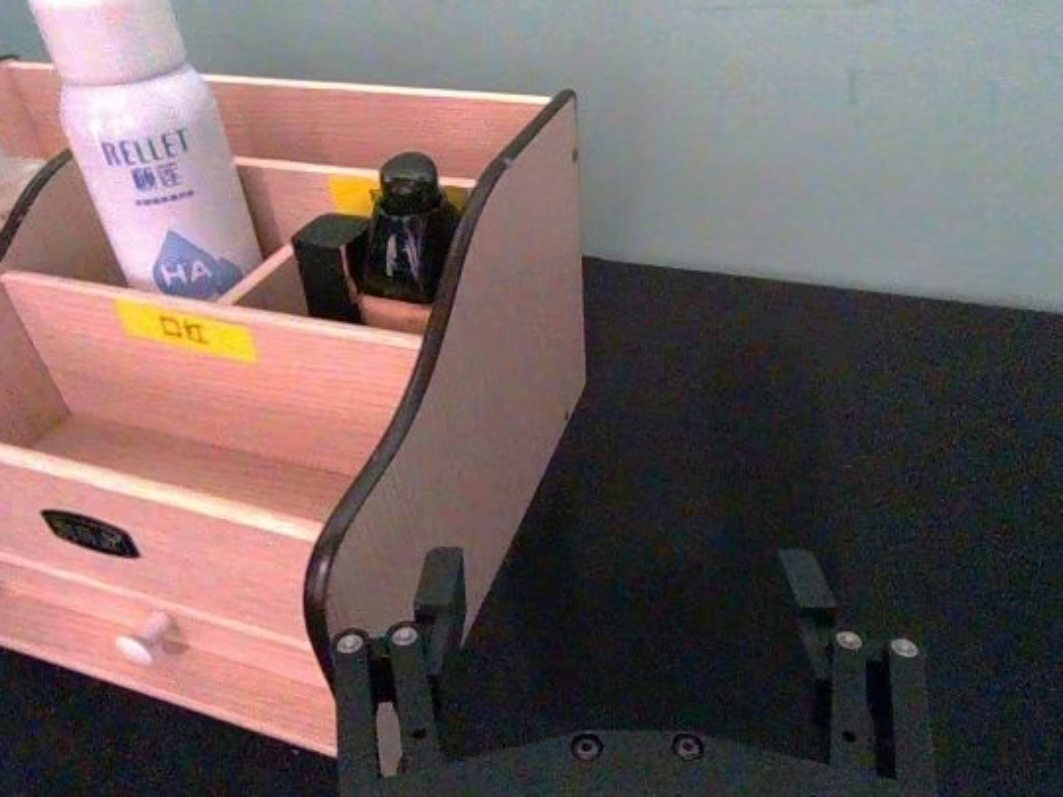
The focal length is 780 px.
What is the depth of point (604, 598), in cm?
26.6
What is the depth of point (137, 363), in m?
0.256
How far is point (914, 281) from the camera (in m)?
0.417
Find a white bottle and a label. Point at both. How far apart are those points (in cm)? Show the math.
White bottle: pixel (141, 119), depth: about 22.5 cm
Label: pixel (158, 324), depth: about 24.1 cm
Gap across the image: about 6.0 cm
Depth gap = 24.1 - 22.5 = 1.6 cm
Straight-line distance = sqrt(gap across the image^2 + depth gap^2) = sqrt(6.0^2 + 1.6^2) = 6.2 cm
